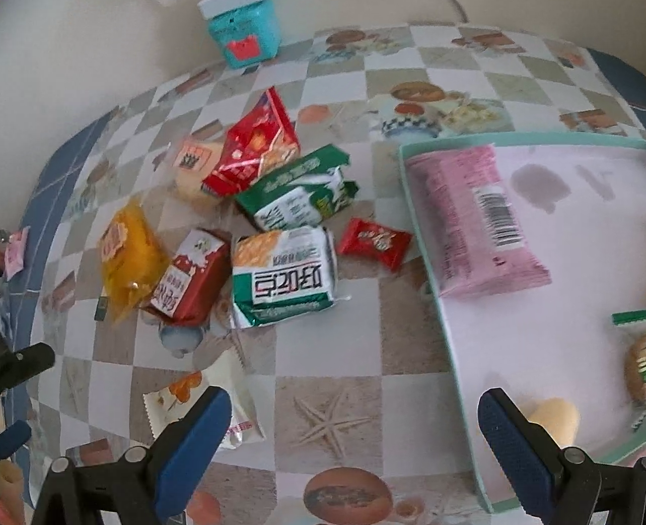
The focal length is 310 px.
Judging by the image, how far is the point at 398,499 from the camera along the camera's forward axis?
0.136 meters

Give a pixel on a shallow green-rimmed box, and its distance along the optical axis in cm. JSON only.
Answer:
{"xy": [452, 332], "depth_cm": 16.8}

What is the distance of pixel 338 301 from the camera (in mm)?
195

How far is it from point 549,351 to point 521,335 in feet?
0.074

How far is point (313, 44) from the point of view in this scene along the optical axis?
35.4 cm

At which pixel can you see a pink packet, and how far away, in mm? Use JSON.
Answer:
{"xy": [477, 219], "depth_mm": 153}

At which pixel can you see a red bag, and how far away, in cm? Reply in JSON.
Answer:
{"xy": [256, 145], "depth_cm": 19.4}

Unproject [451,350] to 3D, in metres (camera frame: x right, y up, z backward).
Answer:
(0.070, -0.047, -0.154)

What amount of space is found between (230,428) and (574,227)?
27.3 centimetres

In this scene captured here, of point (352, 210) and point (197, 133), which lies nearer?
point (352, 210)

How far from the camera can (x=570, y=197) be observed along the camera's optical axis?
18.4 centimetres

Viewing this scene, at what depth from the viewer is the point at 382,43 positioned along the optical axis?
32.3 cm

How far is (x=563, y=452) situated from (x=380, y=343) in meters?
0.130

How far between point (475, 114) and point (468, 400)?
243 mm

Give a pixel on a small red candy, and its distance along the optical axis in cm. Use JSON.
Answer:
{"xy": [374, 242], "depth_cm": 18.8}

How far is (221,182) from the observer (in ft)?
0.595

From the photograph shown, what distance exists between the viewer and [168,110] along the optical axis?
1.203ft

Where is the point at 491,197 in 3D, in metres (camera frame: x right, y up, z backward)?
(0.093, 0.039, -0.154)

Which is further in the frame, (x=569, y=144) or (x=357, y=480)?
(x=569, y=144)

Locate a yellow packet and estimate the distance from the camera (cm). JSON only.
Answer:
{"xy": [129, 257], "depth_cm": 20.4}

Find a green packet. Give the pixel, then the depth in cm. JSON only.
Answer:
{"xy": [295, 193], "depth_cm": 18.7}

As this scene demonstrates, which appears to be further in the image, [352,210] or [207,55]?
[207,55]

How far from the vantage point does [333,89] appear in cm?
29.0
